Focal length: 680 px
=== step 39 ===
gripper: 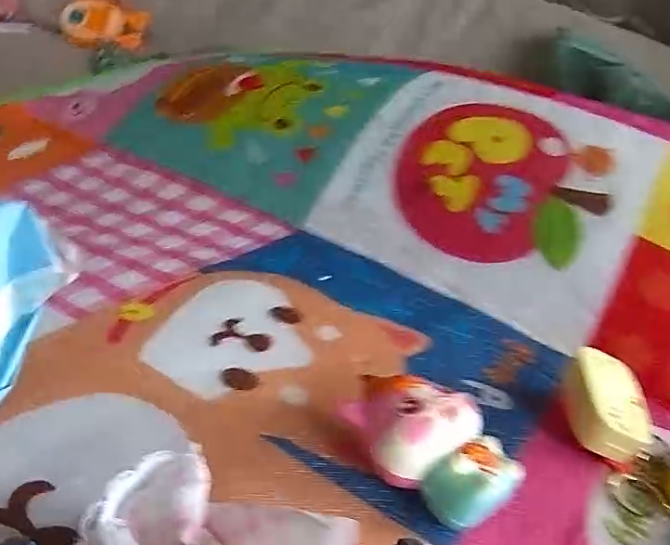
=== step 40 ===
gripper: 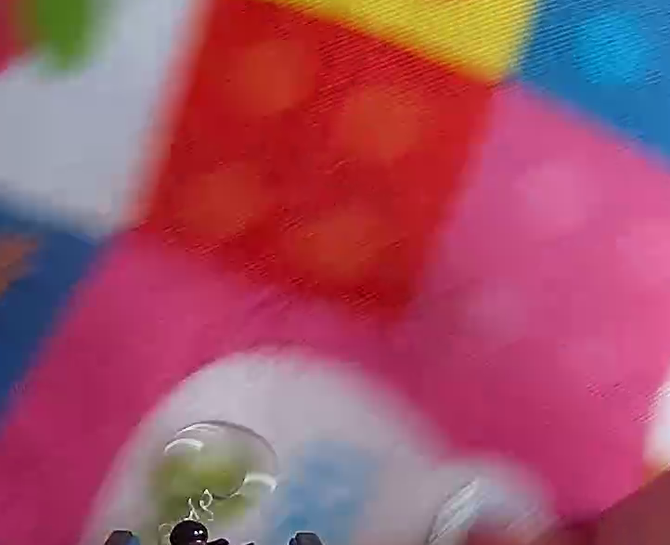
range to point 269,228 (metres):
0.224
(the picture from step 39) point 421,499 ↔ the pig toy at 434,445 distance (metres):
0.029
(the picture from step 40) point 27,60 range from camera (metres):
0.215
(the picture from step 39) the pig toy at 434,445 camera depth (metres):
0.238
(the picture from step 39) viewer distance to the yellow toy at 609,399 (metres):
0.300
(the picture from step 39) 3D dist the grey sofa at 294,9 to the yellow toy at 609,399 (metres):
1.109
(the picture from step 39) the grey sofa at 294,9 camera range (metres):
1.244
